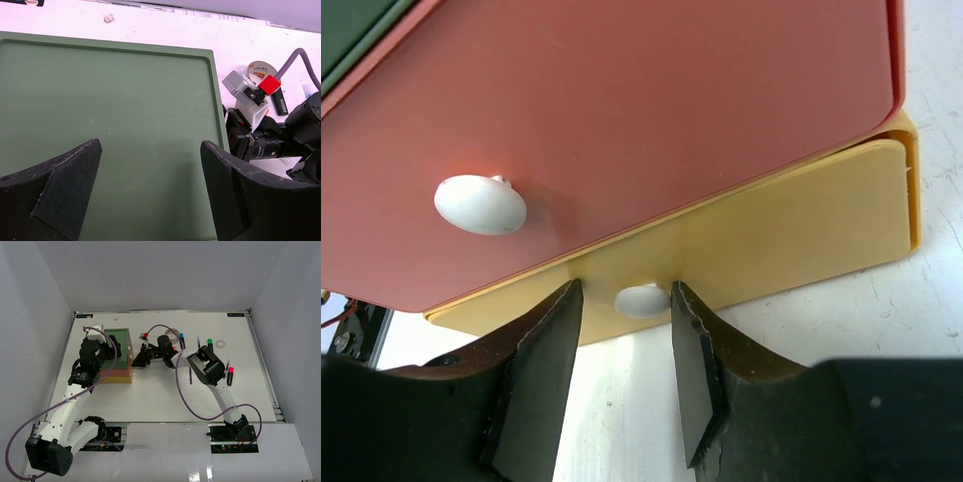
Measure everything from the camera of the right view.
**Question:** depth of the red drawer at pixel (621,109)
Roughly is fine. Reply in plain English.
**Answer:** From the lens, the red drawer at pixel (621,109) is about 78 mm away.

